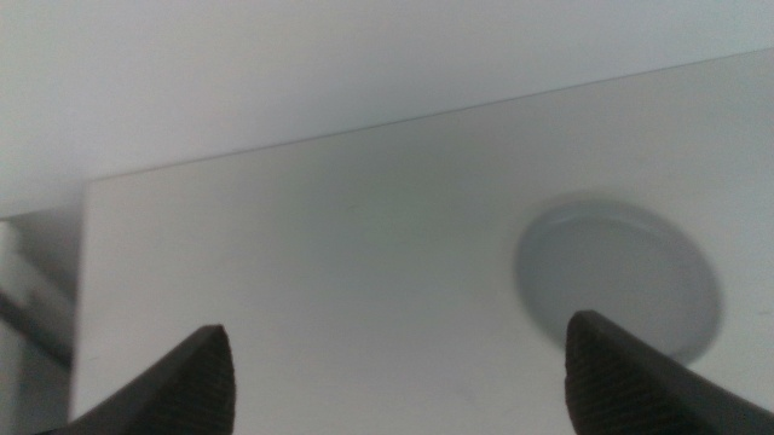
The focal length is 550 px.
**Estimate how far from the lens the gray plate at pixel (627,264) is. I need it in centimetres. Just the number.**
54.1

